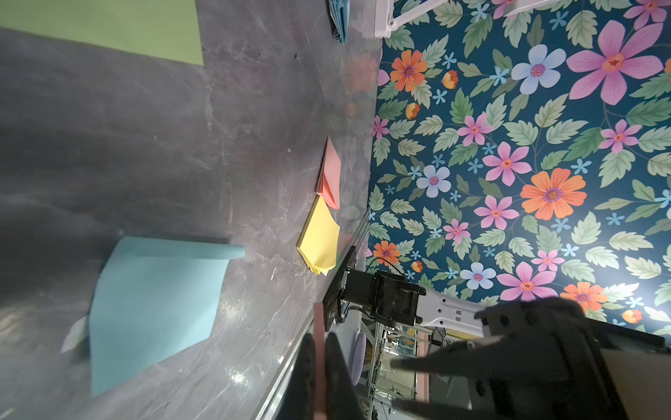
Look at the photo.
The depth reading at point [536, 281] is 68 cm.
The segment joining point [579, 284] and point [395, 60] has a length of 76 cm.
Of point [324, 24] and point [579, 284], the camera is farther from point [579, 284].
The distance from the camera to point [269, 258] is 22 cm.
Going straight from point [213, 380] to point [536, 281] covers 87 cm.
